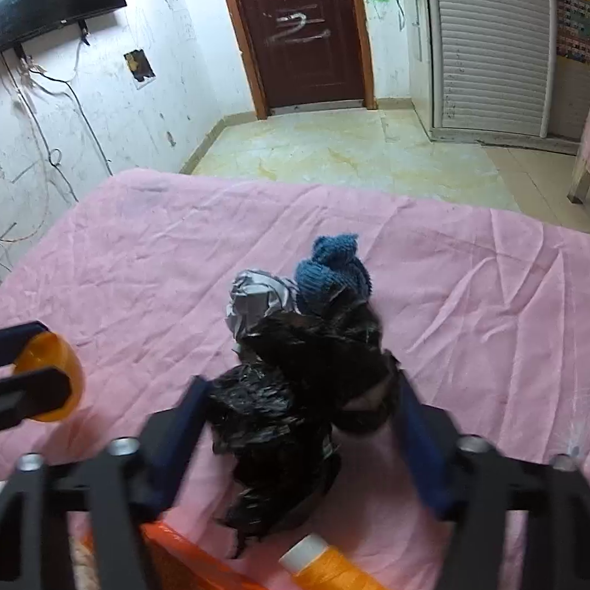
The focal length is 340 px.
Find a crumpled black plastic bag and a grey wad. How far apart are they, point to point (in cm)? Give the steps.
Crumpled black plastic bag: pixel (295, 394), depth ≈ 9.6 cm
Grey wad: pixel (256, 301), depth ≈ 12.2 cm
Difference in the image plane ≈ 3.0 cm
Depth difference = 12.2 - 9.6 = 2.6 cm
Total distance = √(difference in the image plane² + depth difference²) = √(3.0² + 2.6²) = 4.0 cm
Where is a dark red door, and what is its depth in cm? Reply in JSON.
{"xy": [295, 16], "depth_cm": 169.6}
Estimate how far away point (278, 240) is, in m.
0.19
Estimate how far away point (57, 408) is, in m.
0.10
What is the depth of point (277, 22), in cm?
174.4
